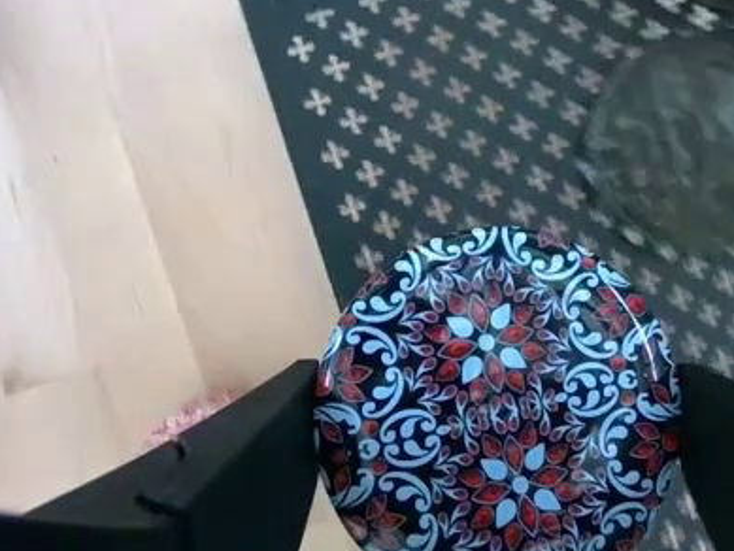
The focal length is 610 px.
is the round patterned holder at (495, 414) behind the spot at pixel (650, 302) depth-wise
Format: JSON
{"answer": false}
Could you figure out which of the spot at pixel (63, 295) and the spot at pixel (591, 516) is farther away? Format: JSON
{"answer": "spot at pixel (63, 295)"}
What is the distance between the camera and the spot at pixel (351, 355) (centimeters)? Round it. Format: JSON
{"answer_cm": 10}
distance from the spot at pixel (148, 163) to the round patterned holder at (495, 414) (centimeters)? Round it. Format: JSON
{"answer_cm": 27}
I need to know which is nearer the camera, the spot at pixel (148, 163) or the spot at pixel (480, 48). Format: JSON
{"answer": "spot at pixel (480, 48)"}
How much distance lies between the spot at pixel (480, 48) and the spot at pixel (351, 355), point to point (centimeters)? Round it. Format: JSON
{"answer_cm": 12}
